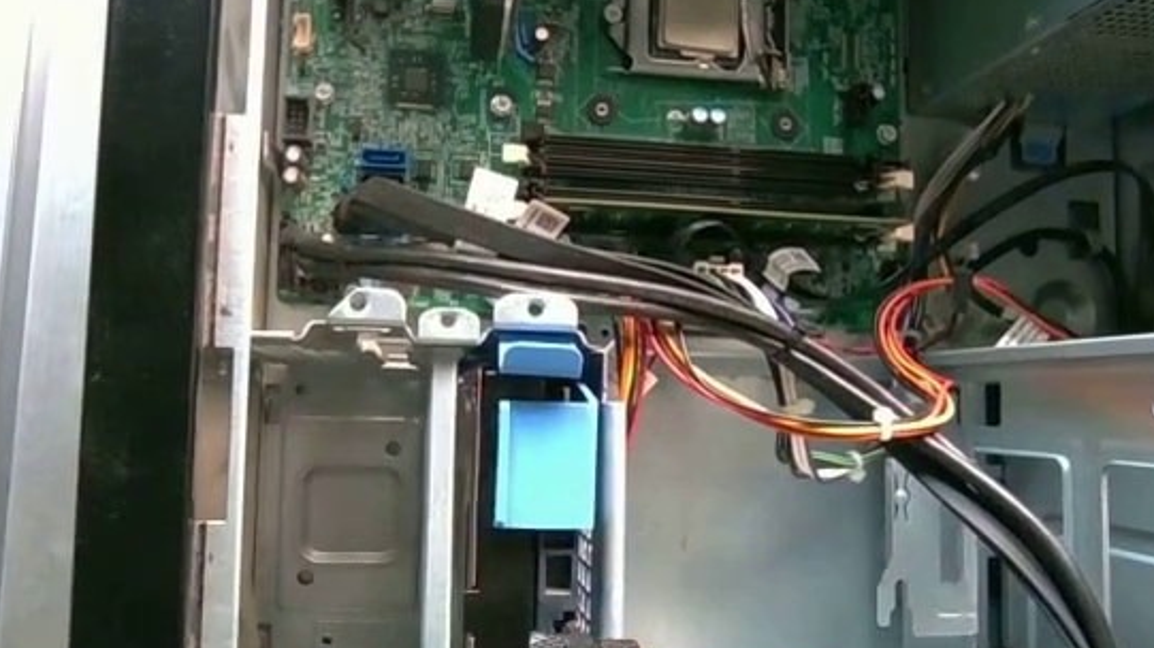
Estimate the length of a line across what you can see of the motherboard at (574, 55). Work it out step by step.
True size ≈ 24.5 cm
Edges: (285, 54), (899, 57)
Size in pixels = √((899 − 285)² + (57 − 54)²) = 614 px
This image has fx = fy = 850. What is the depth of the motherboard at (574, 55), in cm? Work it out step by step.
Distance from the camera = focal length × true size / size in pixels = 850 × 24.5 / 614 = 33.9 cm
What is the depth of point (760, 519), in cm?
34.2
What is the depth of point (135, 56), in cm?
15.0
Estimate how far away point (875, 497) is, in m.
0.35
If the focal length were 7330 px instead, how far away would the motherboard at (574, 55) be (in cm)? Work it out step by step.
Distance from the camera = focal length × true size / size in pixels = 7330 × 24.5 / 614 = 292.5 cm
